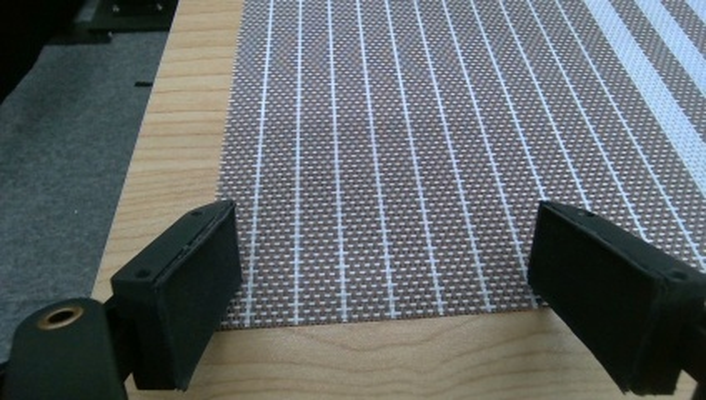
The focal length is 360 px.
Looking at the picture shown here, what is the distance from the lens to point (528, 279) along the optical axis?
0.329ft

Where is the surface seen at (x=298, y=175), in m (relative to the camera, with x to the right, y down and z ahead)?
(-0.018, -0.008, 0.117)

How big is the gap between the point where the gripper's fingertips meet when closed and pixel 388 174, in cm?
1.6

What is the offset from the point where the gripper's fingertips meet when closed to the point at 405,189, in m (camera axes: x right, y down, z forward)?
(0.007, -0.011, 0.001)

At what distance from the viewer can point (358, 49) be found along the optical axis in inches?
5.72

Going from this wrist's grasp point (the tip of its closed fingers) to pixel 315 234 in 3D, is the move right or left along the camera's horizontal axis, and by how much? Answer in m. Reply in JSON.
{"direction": "left", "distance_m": 0.021}

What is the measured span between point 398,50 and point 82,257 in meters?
0.889

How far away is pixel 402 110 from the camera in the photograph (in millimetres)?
130

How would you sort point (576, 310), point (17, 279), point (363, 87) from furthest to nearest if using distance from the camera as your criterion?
1. point (17, 279)
2. point (363, 87)
3. point (576, 310)

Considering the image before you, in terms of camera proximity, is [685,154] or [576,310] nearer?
[576,310]

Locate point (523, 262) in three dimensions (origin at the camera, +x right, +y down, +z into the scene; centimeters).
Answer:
(4.9, 1.8, 10.3)

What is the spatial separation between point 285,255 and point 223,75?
0.078m

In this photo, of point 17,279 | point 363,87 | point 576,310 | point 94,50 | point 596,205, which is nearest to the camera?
point 576,310

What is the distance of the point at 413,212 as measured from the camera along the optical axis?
111mm

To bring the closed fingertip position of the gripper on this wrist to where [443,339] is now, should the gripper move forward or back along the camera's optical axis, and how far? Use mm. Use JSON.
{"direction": "back", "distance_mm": 20}

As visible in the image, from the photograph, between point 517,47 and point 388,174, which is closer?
point 388,174

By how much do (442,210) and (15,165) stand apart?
1.166 m

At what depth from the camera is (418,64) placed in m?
0.141

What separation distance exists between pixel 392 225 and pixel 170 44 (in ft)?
0.391

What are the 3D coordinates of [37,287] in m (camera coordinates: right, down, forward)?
(-0.654, 0.180, 0.742)

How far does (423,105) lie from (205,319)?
0.325ft

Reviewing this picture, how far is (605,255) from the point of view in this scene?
6.7 centimetres

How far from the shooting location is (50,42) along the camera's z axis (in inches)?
43.38

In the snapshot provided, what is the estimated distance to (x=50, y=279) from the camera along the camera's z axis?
2.463ft

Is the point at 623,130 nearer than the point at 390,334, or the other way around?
the point at 390,334

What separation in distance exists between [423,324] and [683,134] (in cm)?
11.5

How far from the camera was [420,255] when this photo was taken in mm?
104
